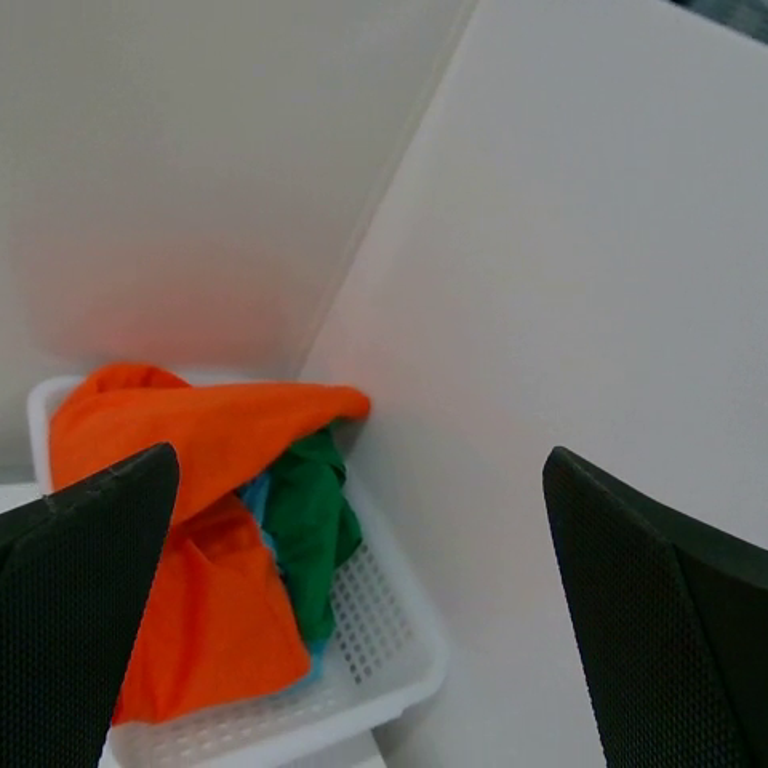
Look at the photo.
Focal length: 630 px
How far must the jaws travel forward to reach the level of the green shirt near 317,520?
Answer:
The approach depth from the fingertips to the green shirt near 317,520 is about 17.2 centimeters.
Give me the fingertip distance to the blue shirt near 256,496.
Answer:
Straight-line range from the fingertips to the blue shirt near 256,496: 42.7 centimeters.
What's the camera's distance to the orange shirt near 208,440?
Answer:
Along the camera's viewing axis, the orange shirt near 208,440 is 48.5 centimeters out.
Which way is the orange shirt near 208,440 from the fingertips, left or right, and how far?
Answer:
In the left-right direction, the orange shirt near 208,440 is displaced from the claw by 13.0 centimeters to the left.
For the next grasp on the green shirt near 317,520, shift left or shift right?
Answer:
In the photo, the green shirt near 317,520 is found to the left of the gripper.
